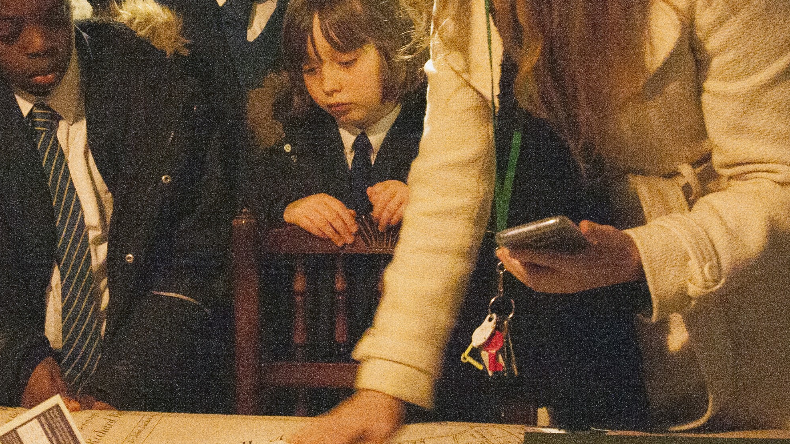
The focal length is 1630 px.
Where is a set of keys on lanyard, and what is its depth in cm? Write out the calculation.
Position in the image: (494, 334)
Opposite edges: (489, 376), (503, 266)
Apparent size = √((503 − 489)² + (376 − 266)²) = 111 px
Real size ≈ 12.2 cm
Distance from the camera = focal length × real size ÷ apparent size = 1630 × 12.2 ÷ 111 = 179.2 cm
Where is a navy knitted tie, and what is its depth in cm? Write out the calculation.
Position in the image: (69, 254)
Opposite edges: (45, 103), (87, 376)
Apparent size = √((87 − 45)² + (376 − 103)²) = 276 px
Real size ≈ 36.3 cm
Distance from the camera = focal length × real size ÷ apparent size = 1630 × 36.3 ÷ 276 = 214.4 cm
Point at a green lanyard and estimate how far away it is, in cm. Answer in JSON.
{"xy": [515, 137], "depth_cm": 178.5}
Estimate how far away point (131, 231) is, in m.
2.156
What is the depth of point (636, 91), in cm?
174.8
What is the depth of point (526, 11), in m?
1.758
